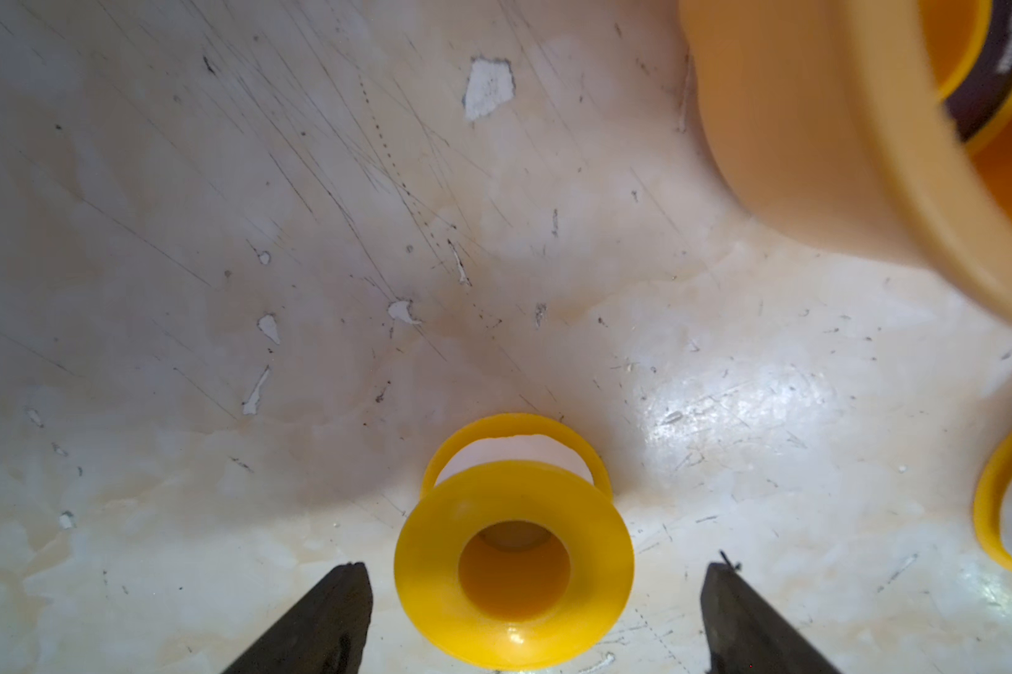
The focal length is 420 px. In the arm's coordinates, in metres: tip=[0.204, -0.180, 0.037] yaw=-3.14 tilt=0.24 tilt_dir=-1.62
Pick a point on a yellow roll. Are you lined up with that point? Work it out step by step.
Yellow roll: at (513, 508)
Spot straight below the gripper: (524, 514)
Offset right in the image ≈ -0.003 m
Offset up in the image ≈ 0.019 m
Image right, in the arm's axes = (cos(yaw), sin(yaw)) = (cos(-3.14), sin(-3.14)) = (-1.000, -0.002)
Image up, in the arm's axes = (-sin(yaw), cos(yaw)) = (0.002, -1.000)
Move = offset right × image right + offset up × image up = -0.003 × (-1.000, -0.002) + 0.019 × (0.002, -1.000) = (0.003, -0.019) m
Target = tip + move = (0.204, -0.180) + (0.003, -0.019) = (0.207, -0.199) m
Length of the move = √(0.003² + (-0.019)²) = 0.019 m
Lined up (within 0.02 m)? 0.019 < 0.02, so yes
